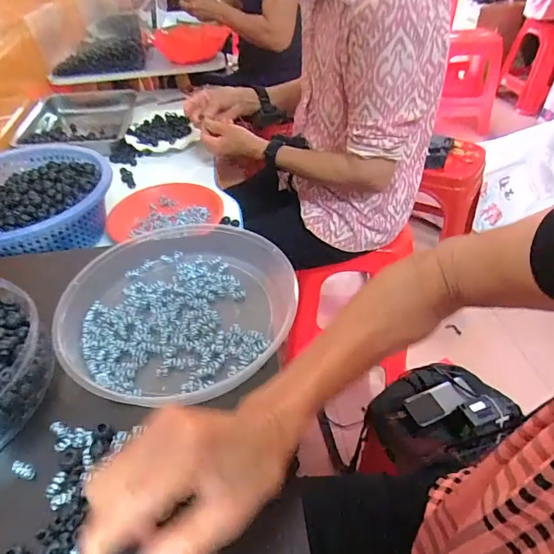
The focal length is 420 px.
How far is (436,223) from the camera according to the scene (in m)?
1.668

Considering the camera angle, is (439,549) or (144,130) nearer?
(439,549)

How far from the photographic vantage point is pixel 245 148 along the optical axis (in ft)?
2.680

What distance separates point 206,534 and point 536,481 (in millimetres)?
188

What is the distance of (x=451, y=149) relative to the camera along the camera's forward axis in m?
1.336

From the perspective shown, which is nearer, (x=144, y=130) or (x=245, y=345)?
(x=245, y=345)

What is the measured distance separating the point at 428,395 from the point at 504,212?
126.6cm

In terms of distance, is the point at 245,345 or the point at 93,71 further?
the point at 93,71

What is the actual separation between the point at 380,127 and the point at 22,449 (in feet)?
2.077

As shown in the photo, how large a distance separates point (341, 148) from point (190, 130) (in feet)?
1.357

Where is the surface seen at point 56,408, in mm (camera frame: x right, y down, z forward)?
(-197, 117, 377)

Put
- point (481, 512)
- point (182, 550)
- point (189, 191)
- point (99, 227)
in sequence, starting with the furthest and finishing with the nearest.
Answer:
1. point (189, 191)
2. point (99, 227)
3. point (481, 512)
4. point (182, 550)

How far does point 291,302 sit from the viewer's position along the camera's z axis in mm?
403

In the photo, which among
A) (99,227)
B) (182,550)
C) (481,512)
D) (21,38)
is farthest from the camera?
(21,38)

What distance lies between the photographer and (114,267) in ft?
1.604

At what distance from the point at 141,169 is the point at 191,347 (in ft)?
2.100

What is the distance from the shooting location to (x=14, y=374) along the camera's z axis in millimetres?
354

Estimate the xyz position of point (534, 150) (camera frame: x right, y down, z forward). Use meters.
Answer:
(0.934, -0.461, 1.552)

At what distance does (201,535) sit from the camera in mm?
219

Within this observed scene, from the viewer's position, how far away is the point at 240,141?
80.5cm

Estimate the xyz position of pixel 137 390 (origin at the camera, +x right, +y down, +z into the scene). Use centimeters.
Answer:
(-12.4, 10.1, 37.8)

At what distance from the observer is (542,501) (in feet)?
0.826

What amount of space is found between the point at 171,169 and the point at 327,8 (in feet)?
1.481
